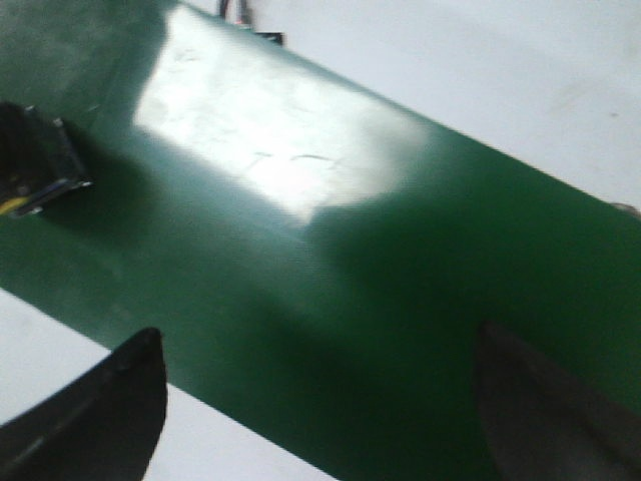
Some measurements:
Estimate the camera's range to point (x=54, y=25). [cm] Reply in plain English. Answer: Point (x=54, y=25) has a depth from the camera of 21.0 cm.
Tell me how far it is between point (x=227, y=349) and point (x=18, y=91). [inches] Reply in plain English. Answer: From point (x=227, y=349) to point (x=18, y=91) it is 5.5 in.
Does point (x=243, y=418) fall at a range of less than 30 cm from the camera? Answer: yes
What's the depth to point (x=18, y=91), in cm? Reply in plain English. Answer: Along the camera's viewing axis, point (x=18, y=91) is 21.1 cm out.
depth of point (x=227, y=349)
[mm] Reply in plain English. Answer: From the viewpoint of this photo, point (x=227, y=349) is 205 mm away.
